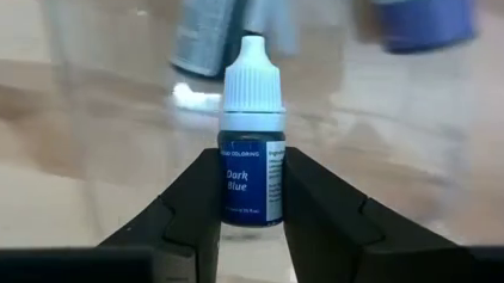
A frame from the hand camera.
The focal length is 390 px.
In this image, is the small dropper bottle narrower than 3.9 cm? (yes/no)
Yes.
What's the overall length of the small dropper bottle? (Unit: centimetres) Roughly is fine. Tell me briefly.
The object referred to as the small dropper bottle is roughly 5 cm long.
Please tell me the depth of the small dropper bottle as seen from the camera. (Unit: centimetres) Roughly is fine. Tell me briefly.
The camera sees the small dropper bottle at a depth of 9 cm.
